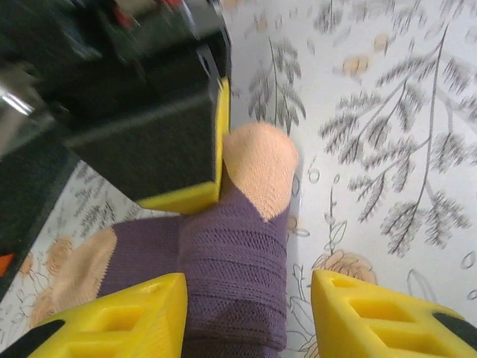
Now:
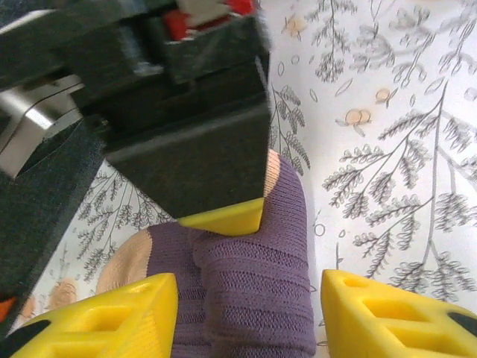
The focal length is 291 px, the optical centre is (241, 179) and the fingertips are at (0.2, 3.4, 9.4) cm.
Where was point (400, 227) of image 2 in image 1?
[395, 170]
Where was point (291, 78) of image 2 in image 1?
[288, 31]
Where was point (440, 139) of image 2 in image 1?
[438, 83]
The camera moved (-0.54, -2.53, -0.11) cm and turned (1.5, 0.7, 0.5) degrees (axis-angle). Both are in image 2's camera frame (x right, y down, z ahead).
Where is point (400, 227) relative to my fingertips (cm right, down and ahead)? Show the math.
Match in image 1: (395, 170)
Lens distortion: small
Without the rotation = (395, 170) rotated by (-1.5, -0.7, -0.5) degrees = (390, 176)
Disparity in y = 176 − 227 = -51 px
Pixels from centre = 176 − 179 = -3 px
Depth = (focal length × move down − pixels from centre × move ahead) ÷ disparity = (291 × (-2.53) − (-3) × (-0.11)) ÷ (-51) = (-736.23 − 0.33) ÷ (-51) = -736.56 ÷ (-51) = 14.4 cm
Right of the camera = (x − centre x) × depth ÷ focal length = (400 − 241) × 14.4 ÷ 291 = 7.9 cm
Down from the camera = (y − centre y) × depth ÷ focal length = (227 − 179) × 14.4 ÷ 291 = 2.4 cm
Offset = (right, down, depth) − fingertips = (7.9, 2.4, 14.4) − (0.2, 3.4, 9.4) = (7.7, -1.0, 5.0) cm
Is that point where the fingertips would close? no
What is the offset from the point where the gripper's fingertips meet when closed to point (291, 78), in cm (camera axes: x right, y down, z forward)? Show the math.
Match in image 1: (288, 31)
Lens distortion: small
Without the rotation = (288, 31) rotated by (-1.5, -0.7, -0.5) degrees = (283, 40)
Disparity in y = 40 − 78 = -38 px
Pixels from centre = 40 − 179 = -139 px
Depth = (focal length × move down − pixels from centre × move ahead) ÷ disparity = (291 × (-2.53) − (-139) × (-0.11)) ÷ (-38) = (-736.23 − 15.29) ÷ (-38) = -751.52 ÷ (-38) = 19.8 cm
Right of the camera = (x − centre x) × depth ÷ focal length = (291 − 241) × 19.8 ÷ 291 = 3.4 cm
Down from the camera = (y − centre y) × depth ÷ focal length = (78 − 179) × 19.8 ÷ 291 = -6.9 cm
Offset = (right, down, depth) − fingertips = (3.4, -6.9, 19.8) − (0.2, 3.4, 9.4) = (3.2, -10.3, 10.4) cm
Is that point where the fingertips would close? no
